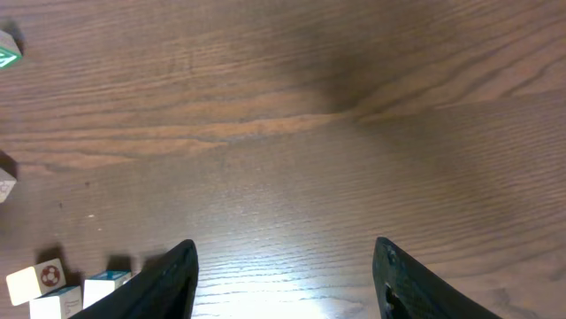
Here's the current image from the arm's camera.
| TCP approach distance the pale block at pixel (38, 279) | 13 centimetres |
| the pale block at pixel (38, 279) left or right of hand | left |
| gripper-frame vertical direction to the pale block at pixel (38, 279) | down |
